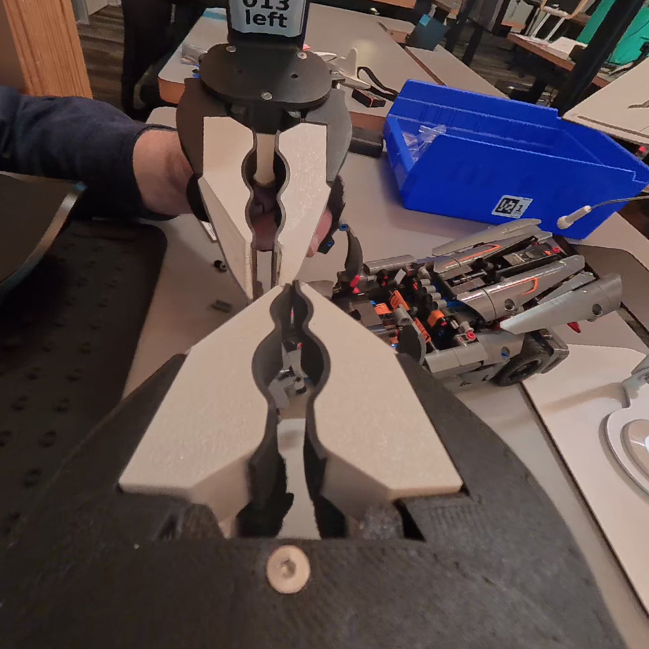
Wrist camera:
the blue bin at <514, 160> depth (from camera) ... 18 in
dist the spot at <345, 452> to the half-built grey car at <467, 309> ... 10 in
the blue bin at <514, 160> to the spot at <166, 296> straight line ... 17 in
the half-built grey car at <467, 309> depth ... 12 in
